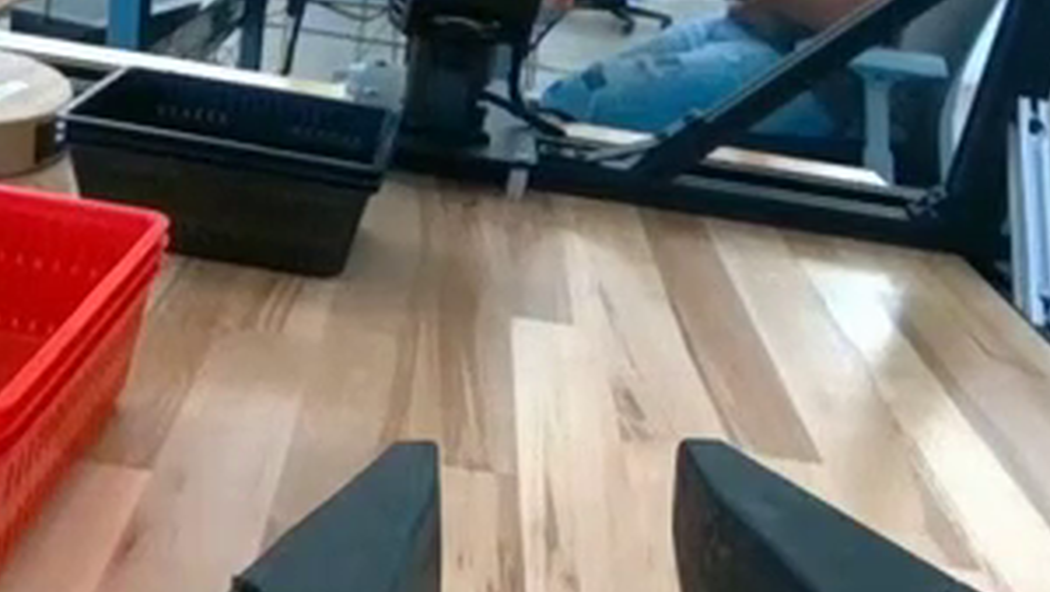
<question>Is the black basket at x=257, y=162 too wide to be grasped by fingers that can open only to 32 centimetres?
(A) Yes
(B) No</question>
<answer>(B)</answer>
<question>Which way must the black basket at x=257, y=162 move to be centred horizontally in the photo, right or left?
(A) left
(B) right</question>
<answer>(B)</answer>
